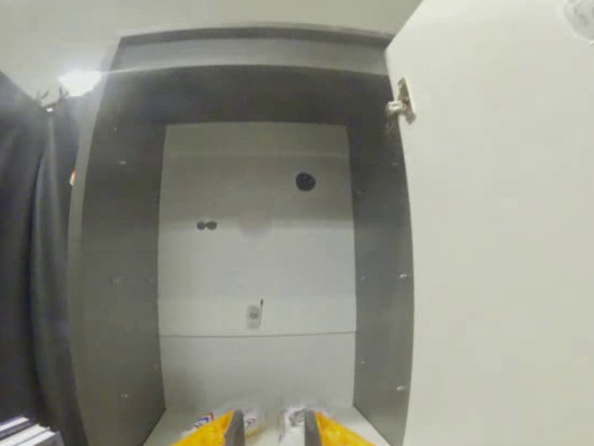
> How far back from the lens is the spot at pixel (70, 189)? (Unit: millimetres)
949
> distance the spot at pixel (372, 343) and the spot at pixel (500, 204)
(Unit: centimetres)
35.0
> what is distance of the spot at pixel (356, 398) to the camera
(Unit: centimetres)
55.7
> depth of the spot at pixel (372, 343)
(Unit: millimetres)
499
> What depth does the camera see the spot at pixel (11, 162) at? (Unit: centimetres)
80.6
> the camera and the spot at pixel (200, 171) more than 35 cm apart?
Yes.
